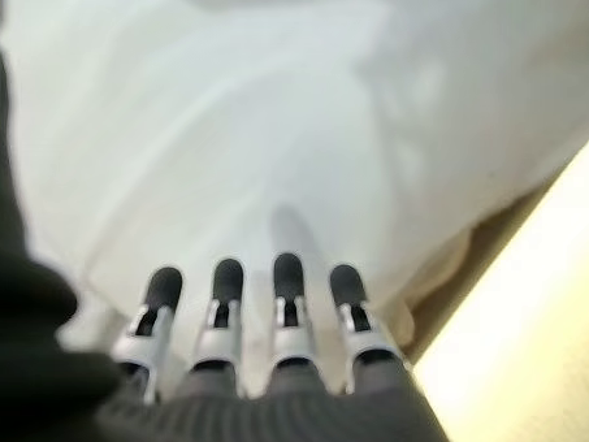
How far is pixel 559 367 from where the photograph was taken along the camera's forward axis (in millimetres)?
447

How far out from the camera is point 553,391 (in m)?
0.445

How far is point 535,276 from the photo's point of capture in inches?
18.56

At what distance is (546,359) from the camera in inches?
17.93

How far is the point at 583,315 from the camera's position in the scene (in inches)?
17.52

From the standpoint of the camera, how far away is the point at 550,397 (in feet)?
1.464

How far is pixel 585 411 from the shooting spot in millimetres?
427

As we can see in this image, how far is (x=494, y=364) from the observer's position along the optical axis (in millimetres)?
484
